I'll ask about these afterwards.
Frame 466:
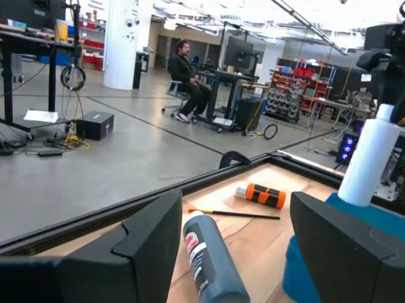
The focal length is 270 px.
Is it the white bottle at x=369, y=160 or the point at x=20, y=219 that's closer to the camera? white bottle at x=369, y=160
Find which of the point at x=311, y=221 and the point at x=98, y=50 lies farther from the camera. point at x=98, y=50
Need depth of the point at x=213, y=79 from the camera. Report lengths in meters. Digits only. 4.41
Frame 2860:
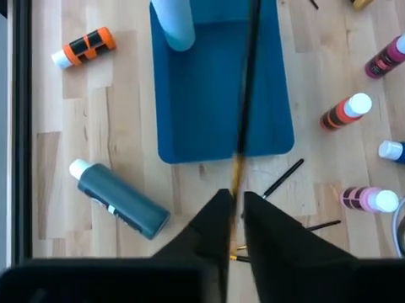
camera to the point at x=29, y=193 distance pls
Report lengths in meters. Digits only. 0.44
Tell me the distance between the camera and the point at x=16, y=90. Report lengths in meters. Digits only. 0.46
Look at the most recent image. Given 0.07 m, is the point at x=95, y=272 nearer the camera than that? yes
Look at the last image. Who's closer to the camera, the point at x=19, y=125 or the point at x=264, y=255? point at x=264, y=255
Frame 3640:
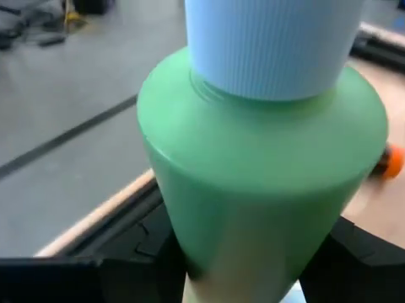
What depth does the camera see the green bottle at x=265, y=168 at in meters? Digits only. 0.04
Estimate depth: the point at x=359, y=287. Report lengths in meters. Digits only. 0.06
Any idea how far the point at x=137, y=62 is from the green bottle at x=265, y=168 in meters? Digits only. 2.25
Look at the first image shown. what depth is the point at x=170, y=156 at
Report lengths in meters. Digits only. 3.09
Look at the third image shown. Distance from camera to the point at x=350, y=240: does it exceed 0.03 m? yes
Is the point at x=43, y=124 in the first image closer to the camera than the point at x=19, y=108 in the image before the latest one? no
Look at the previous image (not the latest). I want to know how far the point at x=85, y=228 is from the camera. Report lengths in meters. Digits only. 0.43
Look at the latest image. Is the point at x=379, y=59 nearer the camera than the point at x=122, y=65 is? yes
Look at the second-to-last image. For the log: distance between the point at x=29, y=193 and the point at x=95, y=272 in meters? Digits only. 0.48
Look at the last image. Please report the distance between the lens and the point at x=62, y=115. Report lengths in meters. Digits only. 1.66
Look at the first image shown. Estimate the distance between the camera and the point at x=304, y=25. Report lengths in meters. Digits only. 5.04
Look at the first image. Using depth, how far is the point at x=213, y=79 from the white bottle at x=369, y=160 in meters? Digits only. 4.17
